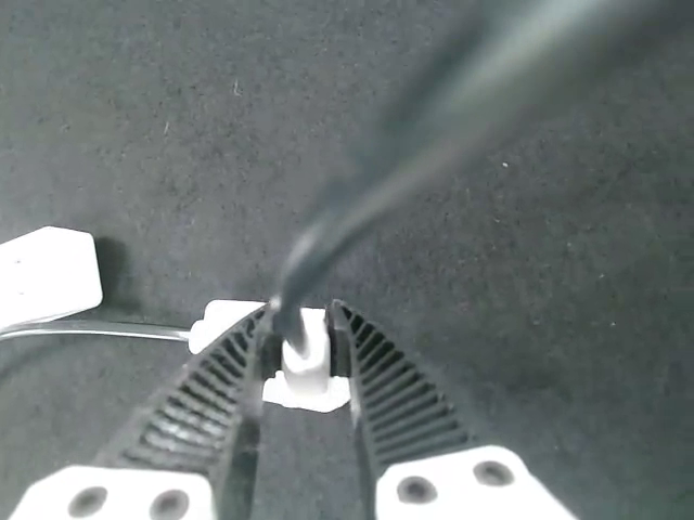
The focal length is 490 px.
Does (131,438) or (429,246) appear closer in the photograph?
(131,438)

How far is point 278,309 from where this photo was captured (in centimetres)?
12.4

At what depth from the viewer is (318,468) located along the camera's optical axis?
16.1 cm

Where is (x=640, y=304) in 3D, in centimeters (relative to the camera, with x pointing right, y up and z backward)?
(8.4, -1.3, -14.6)

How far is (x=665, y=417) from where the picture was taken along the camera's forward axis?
14.1 centimetres

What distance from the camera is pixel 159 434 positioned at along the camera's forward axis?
87mm

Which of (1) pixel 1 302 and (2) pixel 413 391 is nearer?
(2) pixel 413 391

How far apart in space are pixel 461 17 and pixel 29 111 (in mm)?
184

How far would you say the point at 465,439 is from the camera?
8.7 centimetres

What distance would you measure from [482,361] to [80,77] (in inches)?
7.80

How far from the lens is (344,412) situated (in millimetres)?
161

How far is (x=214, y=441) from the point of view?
0.09 meters

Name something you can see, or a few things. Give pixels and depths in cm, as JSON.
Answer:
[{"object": "small white connector", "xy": [305, 367], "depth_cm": 11.7}]

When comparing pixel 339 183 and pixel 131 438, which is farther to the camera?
pixel 339 183

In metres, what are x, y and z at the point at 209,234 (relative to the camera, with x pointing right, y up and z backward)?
(-0.056, 0.010, -0.183)

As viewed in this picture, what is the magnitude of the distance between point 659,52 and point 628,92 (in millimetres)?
16

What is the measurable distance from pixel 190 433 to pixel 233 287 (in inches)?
3.67

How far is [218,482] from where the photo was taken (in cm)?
7.8
